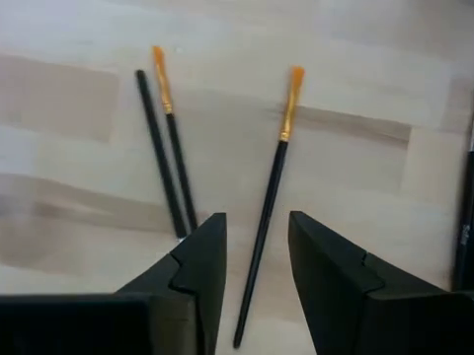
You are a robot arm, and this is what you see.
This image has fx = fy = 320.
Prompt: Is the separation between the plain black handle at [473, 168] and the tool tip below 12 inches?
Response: Yes.

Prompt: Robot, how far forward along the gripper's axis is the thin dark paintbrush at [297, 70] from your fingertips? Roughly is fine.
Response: Approximately 4 inches.

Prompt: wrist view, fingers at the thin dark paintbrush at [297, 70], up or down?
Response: Up.

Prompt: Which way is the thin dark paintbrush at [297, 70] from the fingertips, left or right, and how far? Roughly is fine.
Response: 1 inch right.

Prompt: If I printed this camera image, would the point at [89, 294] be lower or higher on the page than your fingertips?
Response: The point at [89, 294] is lower in the camera image.

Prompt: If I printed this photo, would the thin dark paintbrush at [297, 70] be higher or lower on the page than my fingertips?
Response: The thin dark paintbrush at [297, 70] is higher in the photo.

